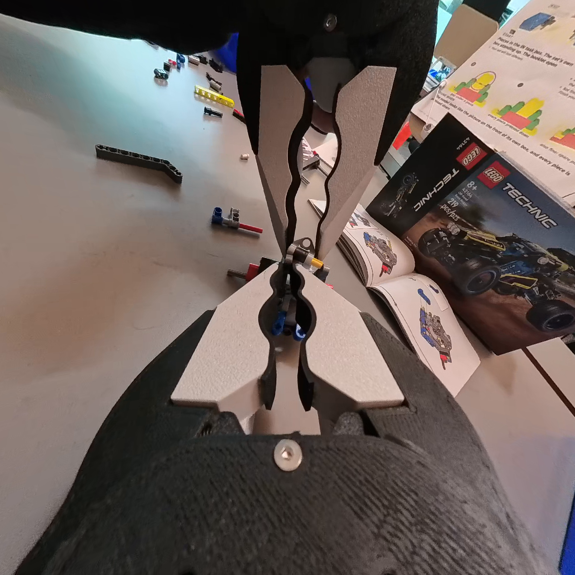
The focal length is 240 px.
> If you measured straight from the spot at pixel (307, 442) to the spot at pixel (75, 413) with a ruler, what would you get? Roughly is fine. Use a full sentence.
As the crow flies, the spot at pixel (307, 442) to the spot at pixel (75, 413) is 13 centimeters.
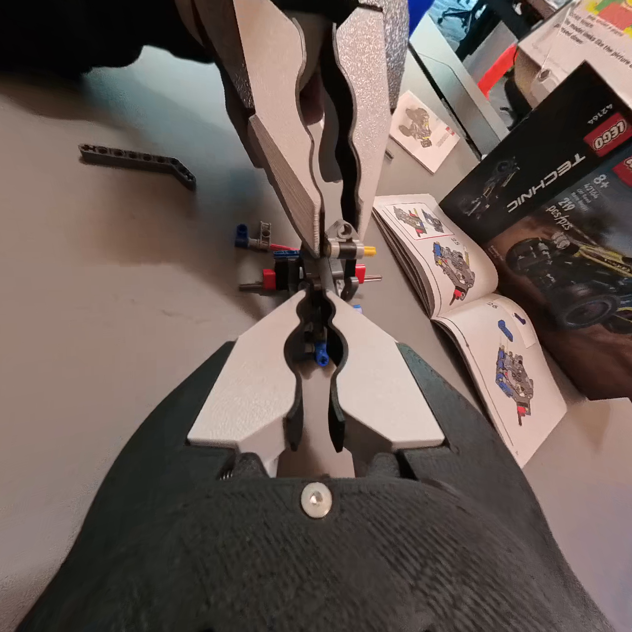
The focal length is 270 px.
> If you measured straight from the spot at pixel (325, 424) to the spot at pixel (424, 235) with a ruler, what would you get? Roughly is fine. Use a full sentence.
As the crow flies, the spot at pixel (325, 424) to the spot at pixel (424, 235) is 20 centimeters.
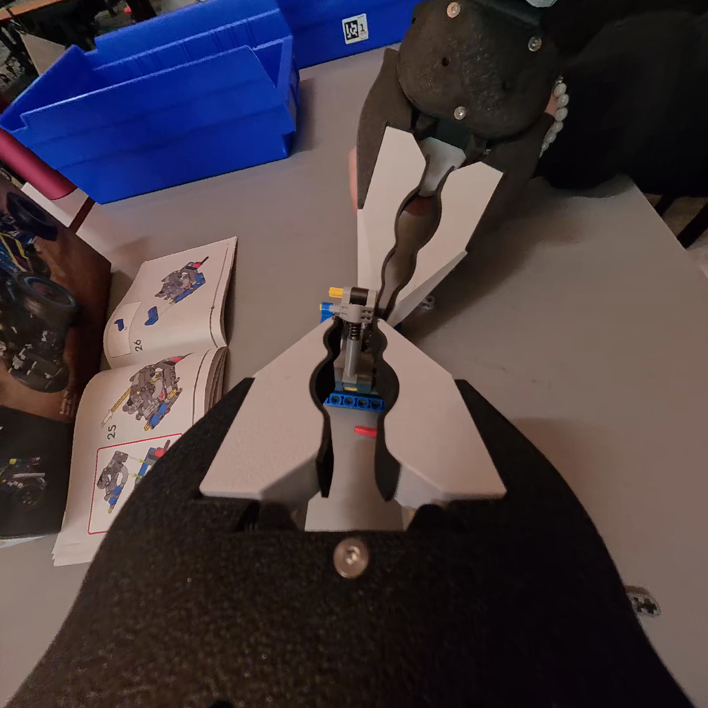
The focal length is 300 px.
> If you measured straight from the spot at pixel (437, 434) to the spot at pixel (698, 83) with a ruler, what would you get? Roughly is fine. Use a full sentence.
As the crow flies, the spot at pixel (437, 434) to the spot at pixel (698, 83) is 28 centimeters.
